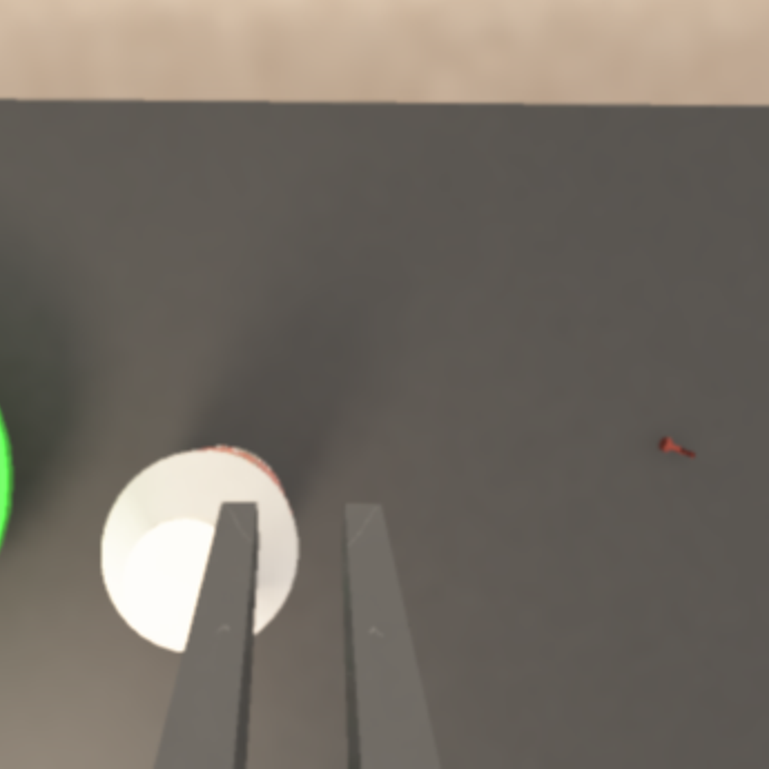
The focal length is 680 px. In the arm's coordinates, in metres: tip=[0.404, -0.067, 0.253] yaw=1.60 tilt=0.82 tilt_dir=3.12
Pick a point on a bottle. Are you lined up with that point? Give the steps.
Bottle: pixel (186, 540)
Going straight down, the gripper lands at: (277, 469)
Offset right in the picture ~ -0.026 m
Offset up in the picture ~ -0.011 m
Picture right, in the arm's axes = (cos(yaw), sin(yaw)) = (cos(1.60), sin(1.60)) = (-0.029, 1.000)
Picture up, in the arm's axes = (-sin(yaw), cos(yaw)) = (-1.000, -0.029)
Move = offset right * picture right + offset up * picture up = -0.026 * (-0.029, 1.000) + (-0.011) * (-1.000, -0.029) = (0.012, -0.026) m
Target = tip + move = (0.404, -0.067) + (0.012, -0.026) = (0.416, -0.093) m
Distance to move = sqrt(0.012**2 + (-0.026)**2) = 0.029 m
Lined up (within 0.02 m)? 0.029 >= 0.02, so no
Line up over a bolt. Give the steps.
Bolt: pixel (669, 444)
Going straight down, the gripper lands at: (277, 469)
Offset right in the picture ~ 0.191 m
Offset up in the picture ~ 0.015 m
Picture right, in the arm's axes = (cos(yaw), sin(yaw)) = (cos(1.60), sin(1.60)) = (-0.029, 1.000)
Picture up, in the arm's axes = (-sin(yaw), cos(yaw)) = (-1.000, -0.029)
Move = offset right * picture right + offset up * picture up = 0.191 * (-0.029, 1.000) + 0.015 * (-1.000, -0.029) = (-0.021, 0.191) m
Target = tip + move = (0.404, -0.067) + (-0.021, 0.191) = (0.383, 0.124) m
Distance to move = sqrt((-0.021)**2 + 0.191**2) = 0.192 m
Lined up already (within 0.02 m)? 0.192 >= 0.02, so no
